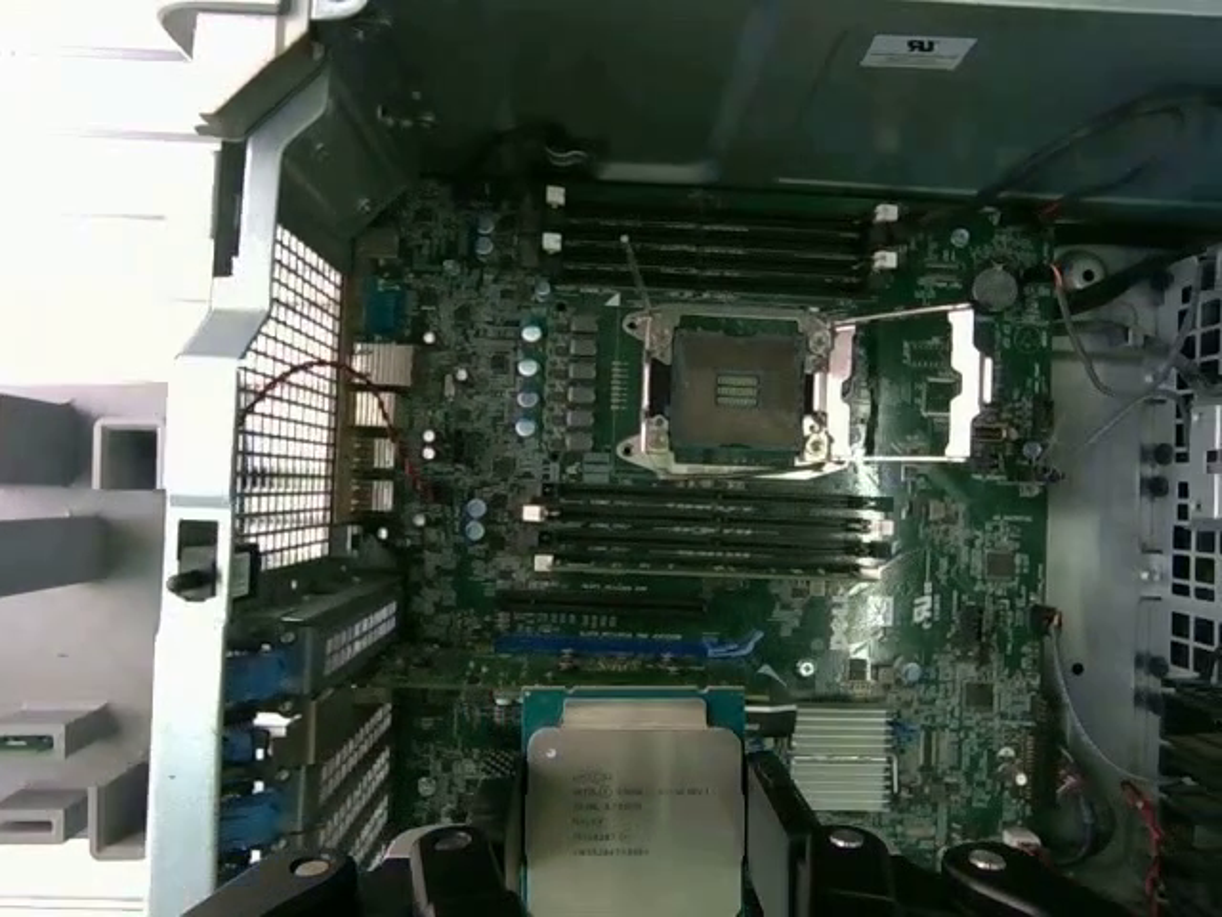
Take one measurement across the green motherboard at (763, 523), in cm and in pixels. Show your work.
Real size ≈ 30.4 cm
Edge pixels: (354, 511), (1045, 532)
Apparent size = √((1045 − 354)² + (532 − 511)²) = 691 px
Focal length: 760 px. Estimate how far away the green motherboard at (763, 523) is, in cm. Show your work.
Depth = focal length × real size ÷ apparent size = 760 × 30.4 ÷ 691 = 33.4 cm
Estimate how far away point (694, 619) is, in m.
0.333
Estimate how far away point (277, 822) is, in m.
0.217
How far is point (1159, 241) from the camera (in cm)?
35.7
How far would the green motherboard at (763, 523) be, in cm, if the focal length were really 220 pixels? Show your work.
Depth = focal length × real size ÷ apparent size = 220 × 30.4 ÷ 691 = 9.7 cm
